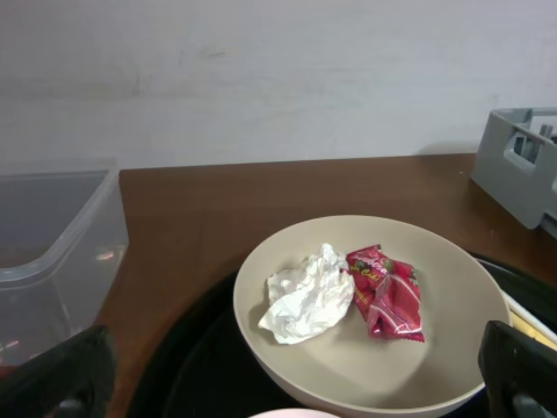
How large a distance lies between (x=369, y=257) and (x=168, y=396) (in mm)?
198

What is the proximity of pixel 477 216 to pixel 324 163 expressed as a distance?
0.818ft

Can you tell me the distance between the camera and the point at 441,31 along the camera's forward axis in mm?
539

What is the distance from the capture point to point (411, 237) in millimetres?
349

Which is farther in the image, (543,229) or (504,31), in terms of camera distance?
(504,31)

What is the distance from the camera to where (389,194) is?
516 mm

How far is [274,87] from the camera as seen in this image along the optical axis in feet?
1.858

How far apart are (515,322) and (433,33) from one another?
1.406 ft

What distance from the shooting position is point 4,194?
40.2 cm

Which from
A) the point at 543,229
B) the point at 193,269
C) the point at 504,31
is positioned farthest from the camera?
the point at 504,31

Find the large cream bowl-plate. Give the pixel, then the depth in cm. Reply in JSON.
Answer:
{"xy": [453, 347], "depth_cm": 27.5}

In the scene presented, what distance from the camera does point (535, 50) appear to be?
0.561 m

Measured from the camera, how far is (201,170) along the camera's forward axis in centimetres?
60.6

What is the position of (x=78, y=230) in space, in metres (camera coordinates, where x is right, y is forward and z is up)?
(-0.143, 0.278, -0.015)

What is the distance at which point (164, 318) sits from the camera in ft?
1.090

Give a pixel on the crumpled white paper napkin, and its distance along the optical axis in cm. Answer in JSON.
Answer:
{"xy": [305, 297], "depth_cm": 28.2}

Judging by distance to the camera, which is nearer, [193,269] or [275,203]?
[193,269]

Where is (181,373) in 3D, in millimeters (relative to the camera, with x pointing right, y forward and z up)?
(-70, 275, -119)

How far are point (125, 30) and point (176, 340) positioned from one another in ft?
1.394
